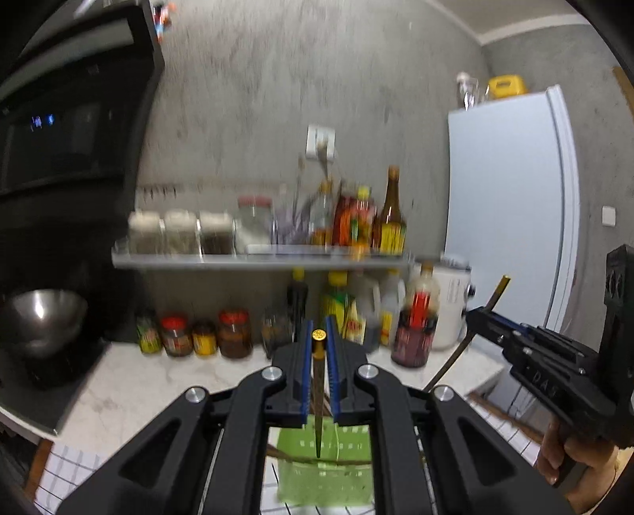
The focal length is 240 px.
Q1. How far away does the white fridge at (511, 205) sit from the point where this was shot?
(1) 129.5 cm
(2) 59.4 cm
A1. (2)

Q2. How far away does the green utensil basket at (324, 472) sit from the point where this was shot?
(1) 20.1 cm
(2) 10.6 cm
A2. (1)

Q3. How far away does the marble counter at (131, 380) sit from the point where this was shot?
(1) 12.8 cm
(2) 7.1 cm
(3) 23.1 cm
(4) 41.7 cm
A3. (4)

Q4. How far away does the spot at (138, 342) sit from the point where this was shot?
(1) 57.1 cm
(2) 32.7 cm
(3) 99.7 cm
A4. (1)

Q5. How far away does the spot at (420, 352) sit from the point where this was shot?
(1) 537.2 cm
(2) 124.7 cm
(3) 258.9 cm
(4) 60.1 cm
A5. (4)

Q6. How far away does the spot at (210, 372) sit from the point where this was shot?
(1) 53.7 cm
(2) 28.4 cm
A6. (1)

